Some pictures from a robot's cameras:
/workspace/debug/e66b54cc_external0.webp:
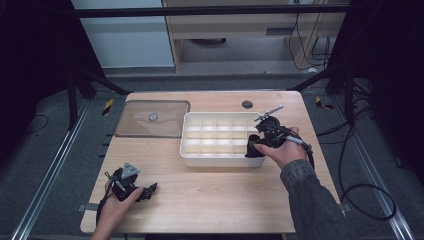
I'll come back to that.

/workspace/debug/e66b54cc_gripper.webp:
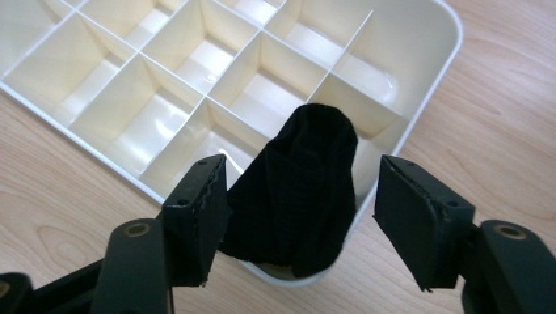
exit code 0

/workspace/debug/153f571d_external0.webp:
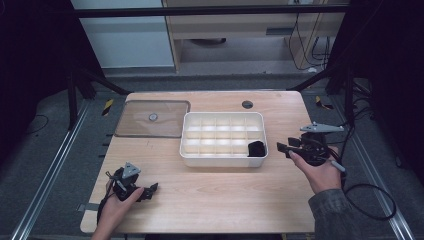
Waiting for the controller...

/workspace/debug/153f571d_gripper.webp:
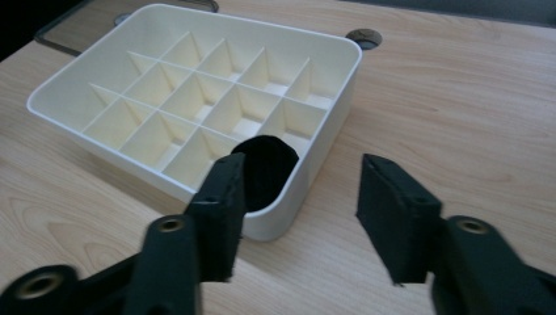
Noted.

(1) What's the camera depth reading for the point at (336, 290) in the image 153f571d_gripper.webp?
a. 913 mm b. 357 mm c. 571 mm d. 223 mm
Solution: d. 223 mm
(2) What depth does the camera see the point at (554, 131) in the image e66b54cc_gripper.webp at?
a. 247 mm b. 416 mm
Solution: a. 247 mm
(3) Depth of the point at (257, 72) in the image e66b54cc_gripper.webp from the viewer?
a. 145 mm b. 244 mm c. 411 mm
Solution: b. 244 mm
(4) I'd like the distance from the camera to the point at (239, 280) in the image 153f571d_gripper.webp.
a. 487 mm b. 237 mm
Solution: b. 237 mm
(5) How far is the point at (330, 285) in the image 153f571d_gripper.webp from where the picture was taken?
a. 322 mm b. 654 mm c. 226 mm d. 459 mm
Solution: c. 226 mm
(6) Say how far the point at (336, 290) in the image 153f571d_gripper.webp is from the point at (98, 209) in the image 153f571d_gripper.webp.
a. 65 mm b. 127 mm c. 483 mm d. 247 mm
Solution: d. 247 mm
